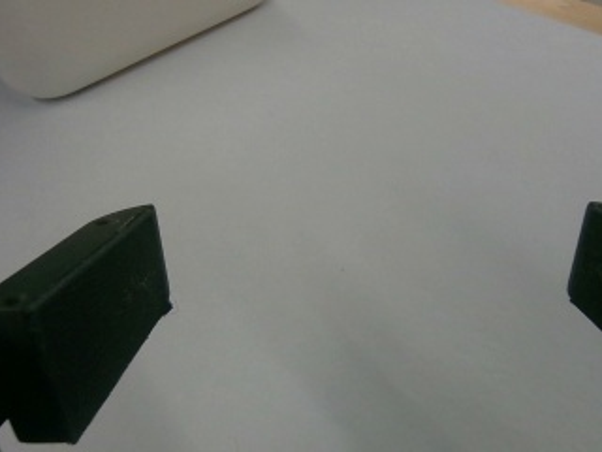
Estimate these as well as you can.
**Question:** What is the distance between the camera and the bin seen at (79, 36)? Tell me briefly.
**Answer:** From where the picture was taken, the bin seen at (79, 36) is about 0.30 m away.

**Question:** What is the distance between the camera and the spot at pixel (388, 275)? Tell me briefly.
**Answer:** From where the picture was taken, the spot at pixel (388, 275) is about 0.20 m away.

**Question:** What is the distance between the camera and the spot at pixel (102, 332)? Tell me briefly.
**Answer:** From where the picture was taken, the spot at pixel (102, 332) is about 0.07 m away.

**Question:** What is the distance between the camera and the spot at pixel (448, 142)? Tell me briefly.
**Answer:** From where the picture was taken, the spot at pixel (448, 142) is about 0.25 m away.

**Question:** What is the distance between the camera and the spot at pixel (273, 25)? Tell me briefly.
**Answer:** From where the picture was taken, the spot at pixel (273, 25) is about 0.37 m away.

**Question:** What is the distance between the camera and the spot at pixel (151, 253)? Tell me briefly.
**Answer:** From where the picture was taken, the spot at pixel (151, 253) is about 0.09 m away.

